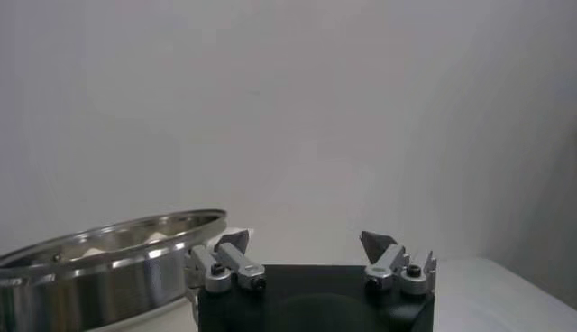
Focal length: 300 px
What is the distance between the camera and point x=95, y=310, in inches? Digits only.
11.8
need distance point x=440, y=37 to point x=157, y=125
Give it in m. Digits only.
0.697
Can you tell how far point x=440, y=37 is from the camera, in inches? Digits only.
25.8
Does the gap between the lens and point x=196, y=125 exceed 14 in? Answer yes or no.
yes
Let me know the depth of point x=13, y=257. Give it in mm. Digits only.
405
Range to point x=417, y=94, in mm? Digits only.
669
